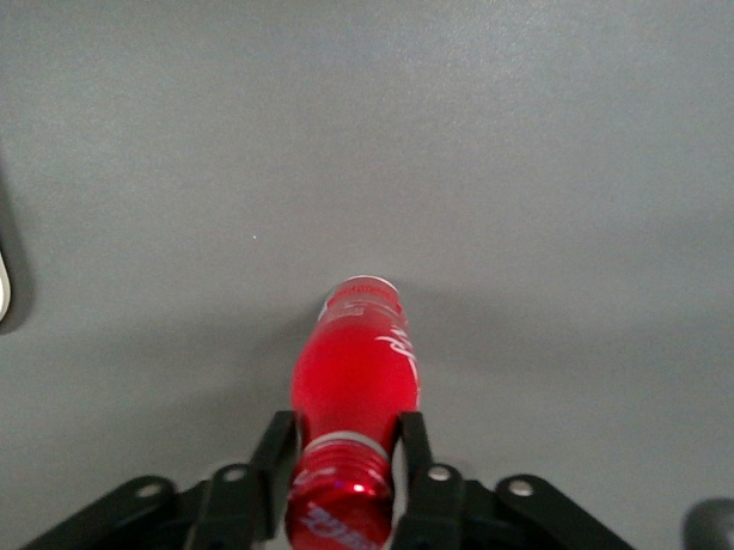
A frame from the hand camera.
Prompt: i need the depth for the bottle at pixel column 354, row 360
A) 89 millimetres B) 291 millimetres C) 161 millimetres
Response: C) 161 millimetres

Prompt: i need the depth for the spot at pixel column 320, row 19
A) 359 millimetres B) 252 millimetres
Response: B) 252 millimetres

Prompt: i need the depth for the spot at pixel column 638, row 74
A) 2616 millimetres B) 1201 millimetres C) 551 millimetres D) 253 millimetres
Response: D) 253 millimetres

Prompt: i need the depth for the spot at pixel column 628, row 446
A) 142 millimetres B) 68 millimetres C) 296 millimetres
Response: C) 296 millimetres

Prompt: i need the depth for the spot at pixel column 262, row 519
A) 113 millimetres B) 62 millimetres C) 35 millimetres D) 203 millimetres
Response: A) 113 millimetres

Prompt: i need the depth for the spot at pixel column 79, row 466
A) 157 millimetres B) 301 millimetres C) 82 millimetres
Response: B) 301 millimetres

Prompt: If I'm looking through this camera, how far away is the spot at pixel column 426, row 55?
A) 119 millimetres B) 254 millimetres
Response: B) 254 millimetres

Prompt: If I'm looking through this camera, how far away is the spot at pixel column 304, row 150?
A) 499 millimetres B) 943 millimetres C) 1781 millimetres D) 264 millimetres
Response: D) 264 millimetres

